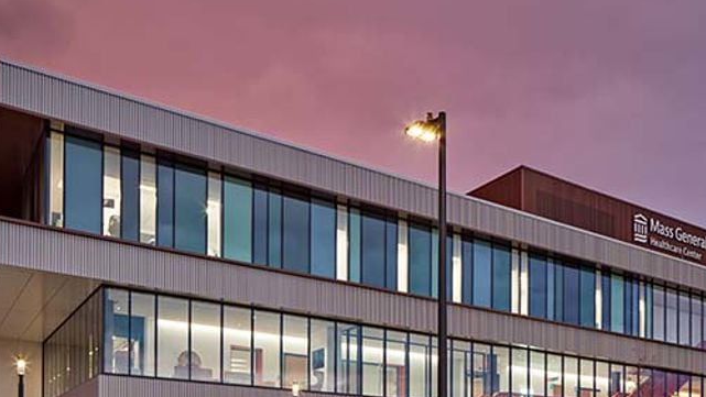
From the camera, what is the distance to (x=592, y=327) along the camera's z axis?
54168mm

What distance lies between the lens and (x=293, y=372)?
42.2m

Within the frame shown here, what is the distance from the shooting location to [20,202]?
48110 mm

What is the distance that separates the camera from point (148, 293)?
3872 cm

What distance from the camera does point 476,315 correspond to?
159 ft

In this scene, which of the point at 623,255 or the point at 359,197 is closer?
the point at 359,197

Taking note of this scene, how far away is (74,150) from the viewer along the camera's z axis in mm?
36879

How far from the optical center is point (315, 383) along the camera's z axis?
42.8 meters

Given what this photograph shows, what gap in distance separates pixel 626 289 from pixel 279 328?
75.0 feet

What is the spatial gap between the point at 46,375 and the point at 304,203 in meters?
15.9

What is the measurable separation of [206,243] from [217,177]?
2560 mm

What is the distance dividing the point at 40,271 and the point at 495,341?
2230 cm

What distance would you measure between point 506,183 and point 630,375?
1273 centimetres

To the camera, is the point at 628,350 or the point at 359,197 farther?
the point at 628,350

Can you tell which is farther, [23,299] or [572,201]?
[572,201]

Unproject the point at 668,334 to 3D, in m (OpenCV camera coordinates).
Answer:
(17.72, 7.68, 58.40)

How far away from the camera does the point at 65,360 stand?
44.3 m

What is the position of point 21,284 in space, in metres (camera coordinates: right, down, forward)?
(-11.79, 3.07, 38.37)

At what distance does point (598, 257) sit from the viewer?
54.4 m

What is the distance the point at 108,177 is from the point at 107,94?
2.94 m

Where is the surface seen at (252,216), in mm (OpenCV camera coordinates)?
(-3874, 690, 41303)
